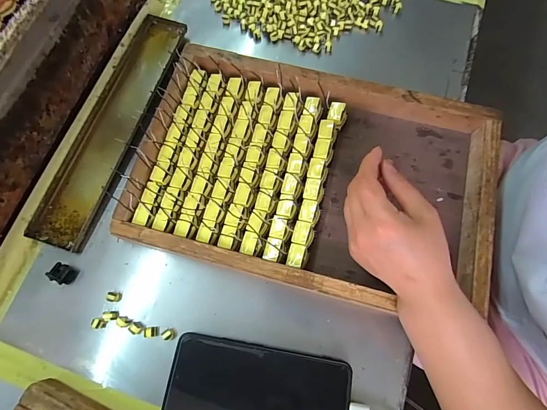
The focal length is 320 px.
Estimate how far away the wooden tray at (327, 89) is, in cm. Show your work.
Edge pixels: (138, 147), (494, 223)
True span ≈ 38.4 cm
Apparent span = √((494 − 138)² + (223 − 147)²) = 364 px
Distance from the camera = focal length × true span ÷ apparent span = 320 × 38.4 ÷ 364 = 33.8 cm
